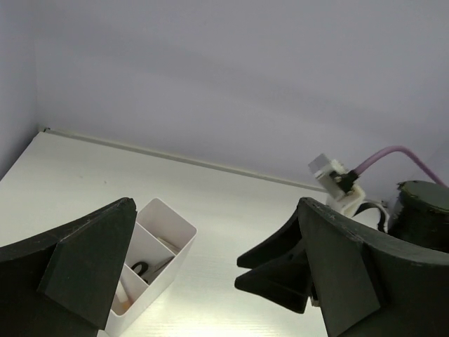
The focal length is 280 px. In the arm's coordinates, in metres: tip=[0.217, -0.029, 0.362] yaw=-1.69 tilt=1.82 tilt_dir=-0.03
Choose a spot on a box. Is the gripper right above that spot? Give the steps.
Box: pixel (158, 221)
Going straight down, the gripper lands: below the picture
Offset right in the picture ≈ -0.024 m
Offset up in the picture ≈ 0.217 m
Picture right, in the arm's axes = (cos(yaw), sin(yaw)) = (cos(-1.69), sin(-1.69)) = (-0.119, -0.993)
Picture up, in the arm's axes = (-sin(yaw), cos(yaw)) = (0.993, -0.119)
Move = offset right * picture right + offset up * picture up = -0.024 * (-0.119, -0.993) + 0.217 * (0.993, -0.119) = (0.218, -0.002) m
Goal = tip + move = (0.217, -0.029) + (0.218, -0.002) = (0.435, -0.031) m
Distance to move = sqrt(0.218^2 + (-0.002)^2) = 0.218 m
Lined up (within 0.02 m)? 0.218 >= 0.02, so no
